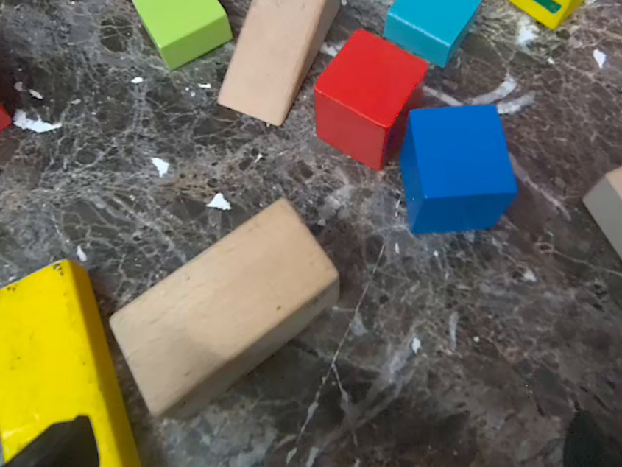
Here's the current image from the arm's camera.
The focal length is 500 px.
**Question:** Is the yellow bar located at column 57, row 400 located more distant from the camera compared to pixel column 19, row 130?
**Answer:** nope

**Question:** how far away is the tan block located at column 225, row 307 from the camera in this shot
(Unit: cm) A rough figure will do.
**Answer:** 14 cm

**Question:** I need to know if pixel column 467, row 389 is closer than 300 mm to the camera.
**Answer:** yep

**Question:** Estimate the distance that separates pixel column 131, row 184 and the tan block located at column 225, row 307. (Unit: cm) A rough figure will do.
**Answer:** 7 cm

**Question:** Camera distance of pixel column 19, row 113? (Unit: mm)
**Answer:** 201 mm

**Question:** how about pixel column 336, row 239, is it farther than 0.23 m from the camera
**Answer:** nope

